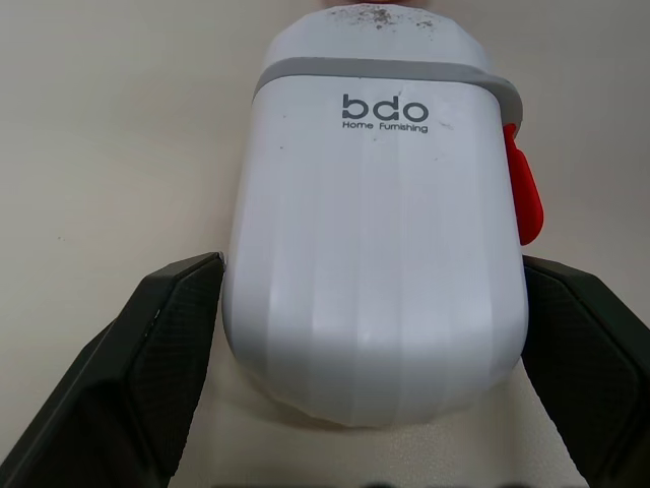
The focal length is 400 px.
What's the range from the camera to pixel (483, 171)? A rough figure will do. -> Roughly 9 centimetres.
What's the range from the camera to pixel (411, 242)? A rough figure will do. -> Roughly 8 centimetres.
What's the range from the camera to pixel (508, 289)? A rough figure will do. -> Roughly 7 centimetres.
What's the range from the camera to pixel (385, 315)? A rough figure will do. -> Roughly 7 centimetres.
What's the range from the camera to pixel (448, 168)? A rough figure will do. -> Roughly 8 centimetres.
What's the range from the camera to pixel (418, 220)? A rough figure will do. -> Roughly 8 centimetres.
